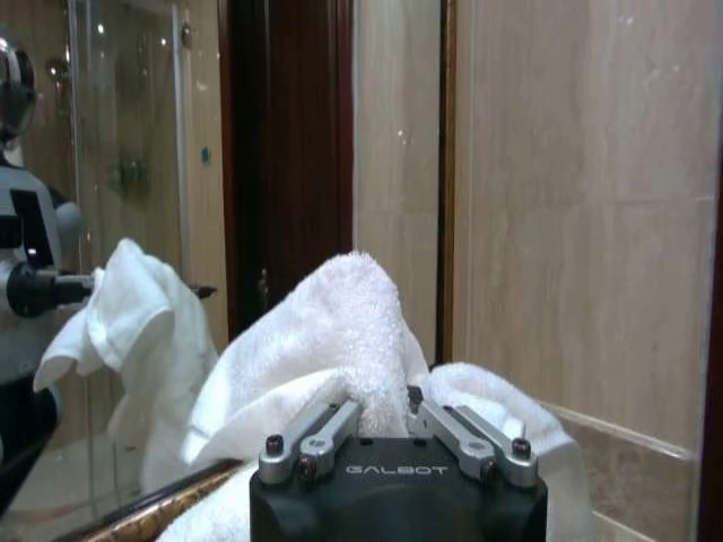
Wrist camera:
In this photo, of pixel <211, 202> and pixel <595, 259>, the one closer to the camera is pixel <595, 259>.
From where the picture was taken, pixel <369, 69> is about 94.9 centimetres away.
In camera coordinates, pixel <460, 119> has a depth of 77.6 centimetres.
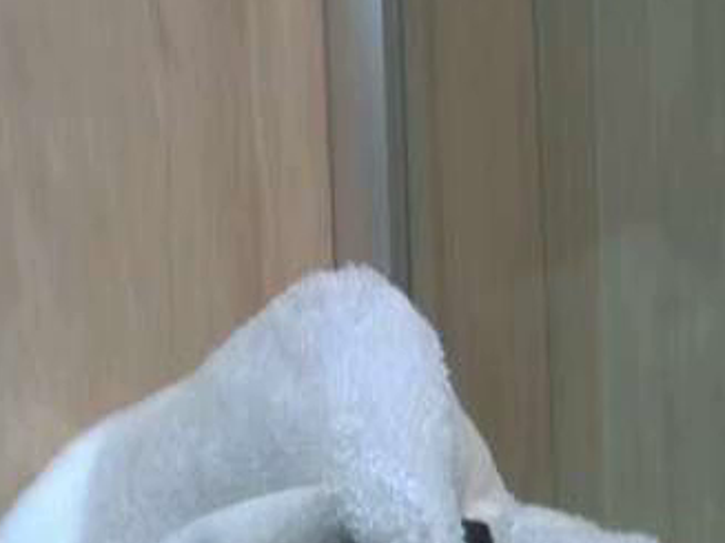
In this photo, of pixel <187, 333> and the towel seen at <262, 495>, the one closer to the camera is the towel seen at <262, 495>.
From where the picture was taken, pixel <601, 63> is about 110.7 centimetres away.
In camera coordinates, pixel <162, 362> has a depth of 32.9 centimetres.
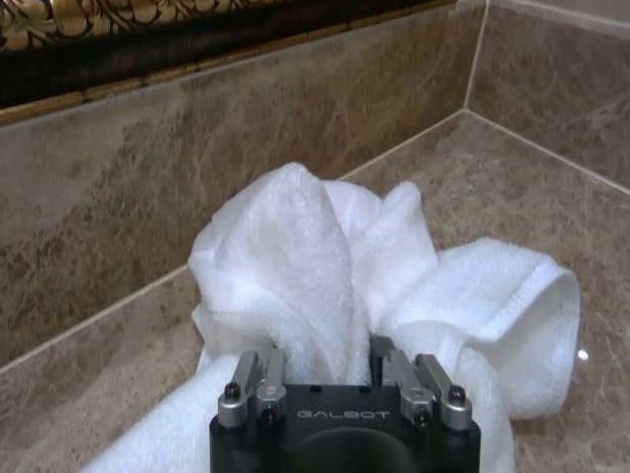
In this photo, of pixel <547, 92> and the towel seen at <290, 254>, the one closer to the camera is the towel seen at <290, 254>.
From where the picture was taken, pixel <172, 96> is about 22.1 centimetres away.
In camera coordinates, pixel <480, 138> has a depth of 43.2 centimetres.
